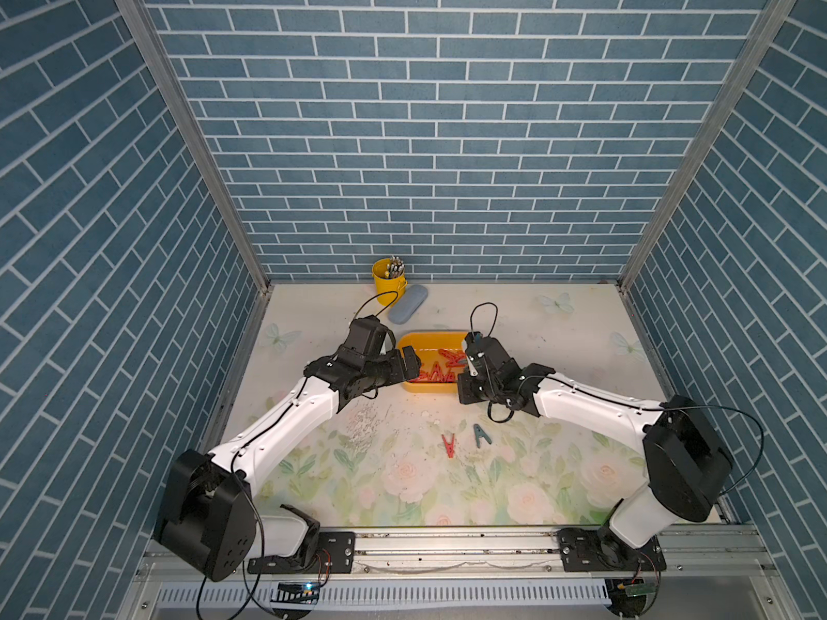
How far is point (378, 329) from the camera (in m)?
0.66
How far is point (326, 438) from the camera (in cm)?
90.7
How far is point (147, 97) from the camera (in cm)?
76.4
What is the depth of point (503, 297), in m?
1.21
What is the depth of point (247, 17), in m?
0.73
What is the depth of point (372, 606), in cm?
70.2
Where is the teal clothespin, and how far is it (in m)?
(476, 430), 0.909 m
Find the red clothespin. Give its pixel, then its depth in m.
(449, 447), 0.885 m
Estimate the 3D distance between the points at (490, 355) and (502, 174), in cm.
54.0
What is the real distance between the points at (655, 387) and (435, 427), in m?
0.59
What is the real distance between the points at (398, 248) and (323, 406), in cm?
70.7
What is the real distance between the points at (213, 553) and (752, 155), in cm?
113.8
